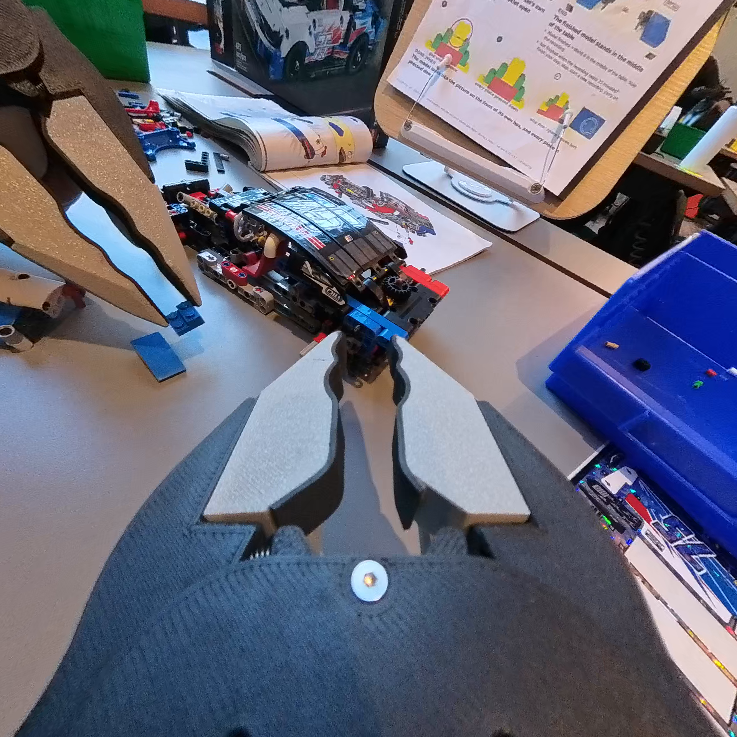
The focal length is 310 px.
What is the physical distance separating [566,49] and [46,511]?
620 mm

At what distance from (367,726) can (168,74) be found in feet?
2.708

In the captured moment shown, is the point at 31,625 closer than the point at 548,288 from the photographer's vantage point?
Yes

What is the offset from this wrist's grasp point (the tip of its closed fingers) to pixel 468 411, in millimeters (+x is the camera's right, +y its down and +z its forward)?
(30, 27, -62)

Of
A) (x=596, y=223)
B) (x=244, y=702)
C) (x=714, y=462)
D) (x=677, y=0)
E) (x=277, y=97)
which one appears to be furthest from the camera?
(x=596, y=223)

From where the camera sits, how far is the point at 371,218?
380mm

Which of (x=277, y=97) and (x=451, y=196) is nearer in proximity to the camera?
(x=451, y=196)

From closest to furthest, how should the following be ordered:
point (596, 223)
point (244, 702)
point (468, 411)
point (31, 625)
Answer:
point (244, 702) < point (468, 411) < point (31, 625) < point (596, 223)

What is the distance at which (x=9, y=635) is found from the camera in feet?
0.363

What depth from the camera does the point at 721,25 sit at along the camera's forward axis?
325 mm

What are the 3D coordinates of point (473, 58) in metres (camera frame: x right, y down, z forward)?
(0.134, -0.395, 0.394)

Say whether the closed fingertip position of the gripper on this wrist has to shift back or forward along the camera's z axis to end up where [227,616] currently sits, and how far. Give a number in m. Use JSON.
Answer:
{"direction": "back", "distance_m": 0.107}

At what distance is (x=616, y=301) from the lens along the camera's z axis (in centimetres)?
20.7

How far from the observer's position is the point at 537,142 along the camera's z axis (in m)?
0.388

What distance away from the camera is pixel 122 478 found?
14.9 cm

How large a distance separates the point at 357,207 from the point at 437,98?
0.636ft

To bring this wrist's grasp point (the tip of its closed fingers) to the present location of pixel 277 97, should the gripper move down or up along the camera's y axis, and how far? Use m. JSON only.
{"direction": "up", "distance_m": 0.526}

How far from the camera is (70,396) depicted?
0.167m

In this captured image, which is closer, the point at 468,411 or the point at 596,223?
the point at 468,411

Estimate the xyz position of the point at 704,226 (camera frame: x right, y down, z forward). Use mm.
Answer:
(2887, -1222, 2656)

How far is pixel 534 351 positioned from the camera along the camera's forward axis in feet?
0.974

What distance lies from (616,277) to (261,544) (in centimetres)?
59.2

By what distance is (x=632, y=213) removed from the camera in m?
1.393

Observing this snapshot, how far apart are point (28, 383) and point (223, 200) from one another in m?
0.165

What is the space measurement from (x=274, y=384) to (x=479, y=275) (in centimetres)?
33.0

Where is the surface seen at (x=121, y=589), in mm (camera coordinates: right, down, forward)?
(-41, 37, 52)

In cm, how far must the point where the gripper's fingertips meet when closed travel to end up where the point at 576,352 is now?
16.7
